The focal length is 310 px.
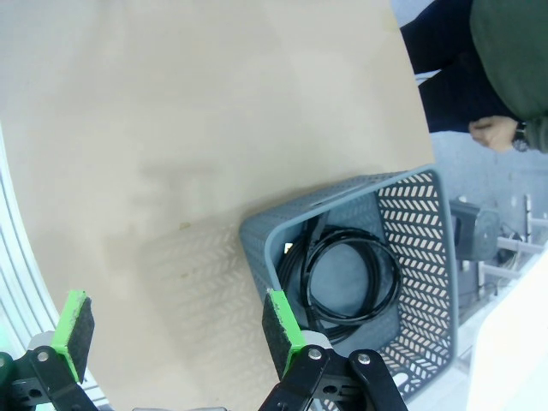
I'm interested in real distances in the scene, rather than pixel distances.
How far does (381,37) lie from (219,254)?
0.405 metres

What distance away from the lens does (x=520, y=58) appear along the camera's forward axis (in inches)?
15.30

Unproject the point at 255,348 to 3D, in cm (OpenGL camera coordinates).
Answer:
(-2.5, -18.5, -38.9)

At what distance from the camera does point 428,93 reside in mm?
715

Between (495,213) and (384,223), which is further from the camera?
(495,213)

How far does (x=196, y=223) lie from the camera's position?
0.351 metres

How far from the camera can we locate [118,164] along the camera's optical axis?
0.315 meters

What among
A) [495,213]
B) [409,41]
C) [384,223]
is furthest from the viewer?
[495,213]

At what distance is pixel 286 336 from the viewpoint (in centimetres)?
10.3

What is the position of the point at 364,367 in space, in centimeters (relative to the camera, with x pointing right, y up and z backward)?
(2.9, -5.1, -8.9)

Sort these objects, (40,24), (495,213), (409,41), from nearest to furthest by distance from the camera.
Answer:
(40,24), (409,41), (495,213)

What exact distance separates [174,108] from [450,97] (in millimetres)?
649

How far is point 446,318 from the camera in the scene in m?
0.367

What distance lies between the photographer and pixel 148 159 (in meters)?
0.326

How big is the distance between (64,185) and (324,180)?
0.321 metres

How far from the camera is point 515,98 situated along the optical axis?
1.491 feet

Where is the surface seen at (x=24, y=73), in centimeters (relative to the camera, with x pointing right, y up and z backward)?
(-30.3, 16.8, -25.9)

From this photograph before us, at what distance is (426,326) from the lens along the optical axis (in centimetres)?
40.9

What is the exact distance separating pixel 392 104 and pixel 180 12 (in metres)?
0.329

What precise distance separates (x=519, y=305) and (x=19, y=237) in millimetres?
1137

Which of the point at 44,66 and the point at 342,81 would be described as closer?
the point at 44,66

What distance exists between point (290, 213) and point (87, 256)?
0.775 feet

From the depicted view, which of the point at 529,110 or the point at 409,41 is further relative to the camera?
the point at 409,41
